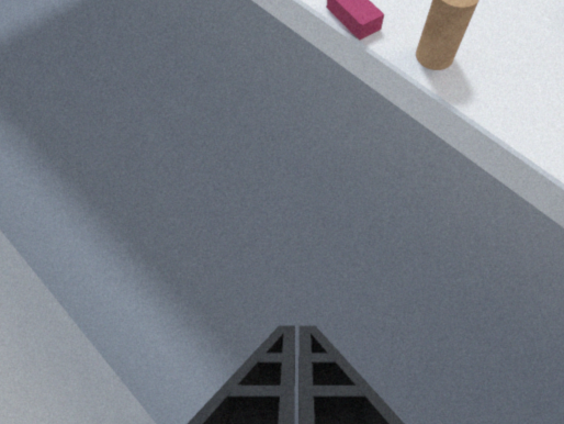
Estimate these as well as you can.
The point at <125, 176> — depth?
1.009 meters
Can you tell how far the block seen at <354, 10> is from the camera?
0.295 meters
Estimate the camera's range to the cylinder seen at <447, 22>.
0.255 meters
Work out which of the point at <167, 122> and the point at <328, 248> is closer to the camera.
The point at <328, 248>
Determine the distance from the cylinder seen at <447, 22> to the block seen at <354, 10>.
0.066 meters
What's the length of the vector from the point at <167, 122> to the point at <102, 379>?
0.603 meters
Which has the larger depth value, the point at <102, 379> or the point at <80, 91>?
The point at <80, 91>
